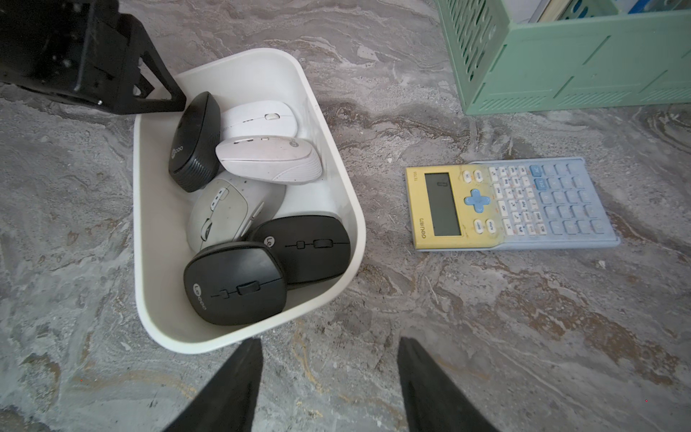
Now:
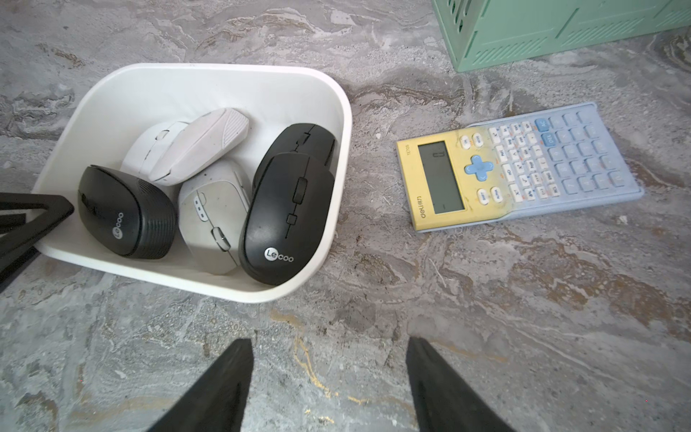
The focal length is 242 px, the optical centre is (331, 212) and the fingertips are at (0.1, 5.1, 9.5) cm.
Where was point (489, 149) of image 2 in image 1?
[487, 185]
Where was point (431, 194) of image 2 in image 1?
[432, 218]
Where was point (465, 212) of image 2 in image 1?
[461, 238]
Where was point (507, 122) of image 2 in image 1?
[505, 164]
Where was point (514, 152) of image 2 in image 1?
[509, 191]
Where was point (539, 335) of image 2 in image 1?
[519, 359]
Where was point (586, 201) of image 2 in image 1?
[569, 242]
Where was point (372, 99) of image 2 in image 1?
[387, 128]
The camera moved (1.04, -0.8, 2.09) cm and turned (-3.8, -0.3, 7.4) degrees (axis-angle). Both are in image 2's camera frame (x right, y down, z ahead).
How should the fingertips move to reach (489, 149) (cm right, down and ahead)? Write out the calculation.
Same point in image 1: (487, 185)
Lens distortion: small
With the camera's turn undone = (487, 185) rotated by (3.8, 0.3, -7.4) degrees = (485, 148)
Shift in x = 485 − 489 = -4 px, too small to triangulate
Estimated depth ≈ 20.2 cm
Right of the camera ≈ 13.2 cm
Down from the camera ≈ -5.0 cm
From the fingertips = (right, down, depth) − fingertips = (13.2, -5.0, 20.2) − (0.1, 5.1, 9.5) = (13.1, -10.1, 10.7) cm
Between the fingers? no
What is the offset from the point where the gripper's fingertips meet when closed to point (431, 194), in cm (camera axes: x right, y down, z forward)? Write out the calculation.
Same point in image 1: (432, 218)
Lens distortion: small
With the camera's turn undone = (432, 218) rotated by (3.8, 0.3, -7.4) degrees = (433, 189)
Shift in y = 189 − 194 = -5 px, too small to triangulate
Estimated depth ≈ 20.0 cm
Right of the camera = (x − centre x) × depth ÷ focal length = (431 − 331) × 20.0 ÷ 242 = 8.3 cm
Down from the camera = (y − centre y) × depth ÷ focal length = (194 − 212) × 20.0 ÷ 242 = -1.5 cm
From the fingertips = (right, down, depth) − fingertips = (8.3, -1.5, 20.0) − (0.1, 5.1, 9.5) = (8.2, -6.6, 10.5) cm
Between the fingers? no
